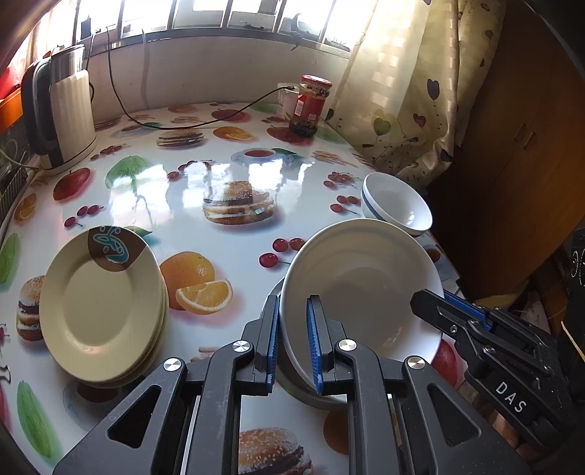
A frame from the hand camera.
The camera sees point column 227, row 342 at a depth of 17.7 cm.
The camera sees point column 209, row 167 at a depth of 31.3 cm.
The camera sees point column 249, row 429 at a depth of 13.4 cm.
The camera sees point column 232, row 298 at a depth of 20.4 cm.
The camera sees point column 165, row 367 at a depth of 6.1 cm.
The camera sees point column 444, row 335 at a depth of 22.7 cm.
